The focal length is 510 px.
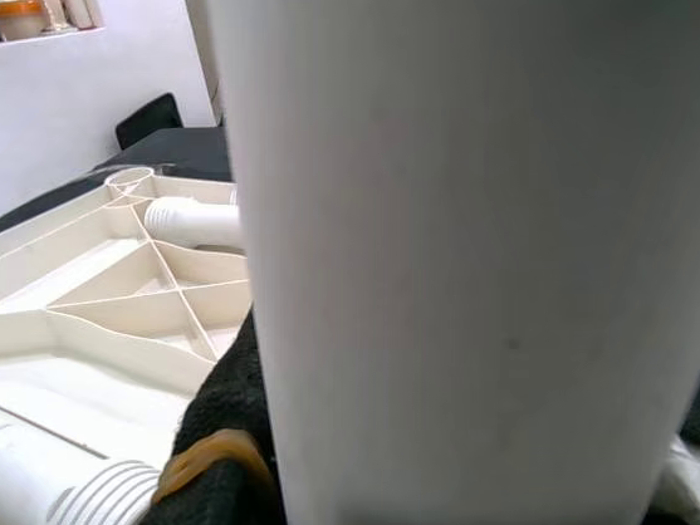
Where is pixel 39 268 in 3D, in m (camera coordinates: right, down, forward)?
(-0.187, 0.003, 0.312)

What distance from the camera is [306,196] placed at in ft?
0.160

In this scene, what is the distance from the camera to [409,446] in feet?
0.186

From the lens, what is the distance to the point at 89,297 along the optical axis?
0.256 metres

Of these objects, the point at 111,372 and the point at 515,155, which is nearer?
the point at 515,155

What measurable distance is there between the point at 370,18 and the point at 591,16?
16 mm

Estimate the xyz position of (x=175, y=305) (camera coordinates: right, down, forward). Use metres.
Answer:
(-0.081, 0.020, 0.239)

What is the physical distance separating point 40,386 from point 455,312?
23.3 cm

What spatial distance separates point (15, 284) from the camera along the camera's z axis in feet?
0.984

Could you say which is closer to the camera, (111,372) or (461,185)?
(461,185)

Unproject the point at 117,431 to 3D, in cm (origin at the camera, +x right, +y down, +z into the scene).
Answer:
(-8.9, 6.5, 19.9)

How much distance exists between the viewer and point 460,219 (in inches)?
1.71

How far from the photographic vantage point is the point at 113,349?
0.750 feet

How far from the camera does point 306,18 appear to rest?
42mm

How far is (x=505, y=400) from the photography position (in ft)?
0.168

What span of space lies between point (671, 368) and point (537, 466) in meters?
0.018

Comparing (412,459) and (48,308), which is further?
(48,308)

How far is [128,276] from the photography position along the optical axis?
10.72 inches

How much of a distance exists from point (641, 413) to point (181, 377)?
0.189 meters

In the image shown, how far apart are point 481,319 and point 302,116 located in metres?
0.025

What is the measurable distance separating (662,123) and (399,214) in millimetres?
22
